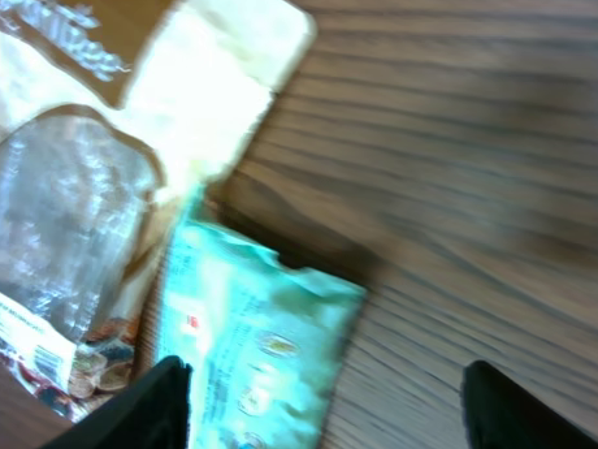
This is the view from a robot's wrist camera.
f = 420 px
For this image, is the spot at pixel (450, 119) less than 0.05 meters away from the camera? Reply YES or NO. NO
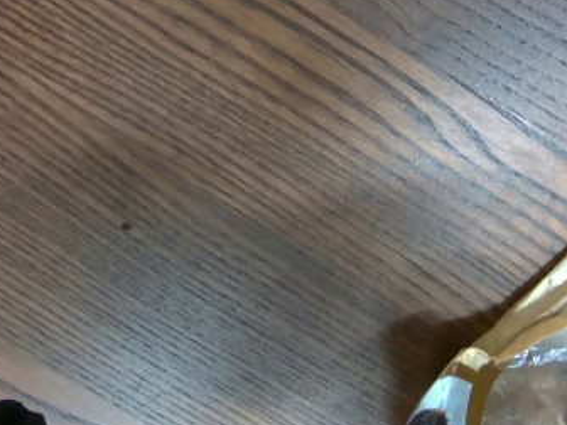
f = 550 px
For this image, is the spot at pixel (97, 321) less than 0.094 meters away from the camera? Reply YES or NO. NO
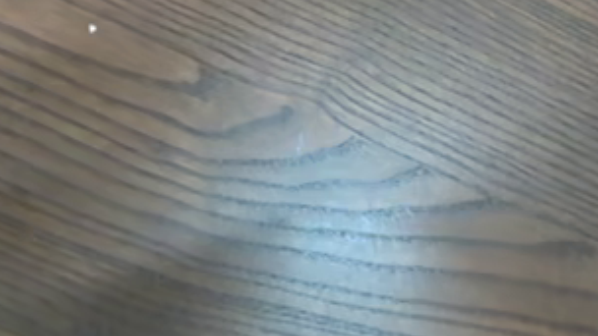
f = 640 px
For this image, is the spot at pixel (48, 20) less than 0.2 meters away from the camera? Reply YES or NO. NO
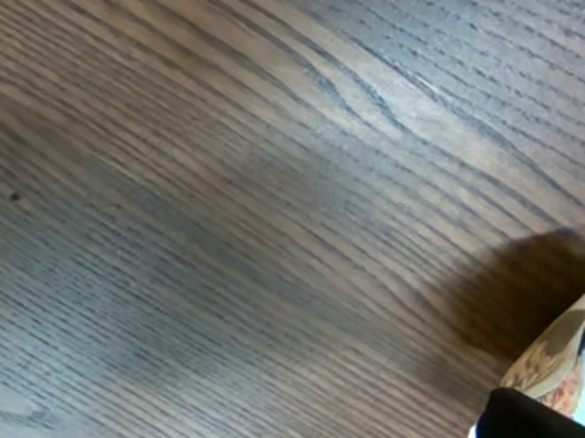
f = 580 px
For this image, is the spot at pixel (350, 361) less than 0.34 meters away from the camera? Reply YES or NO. YES
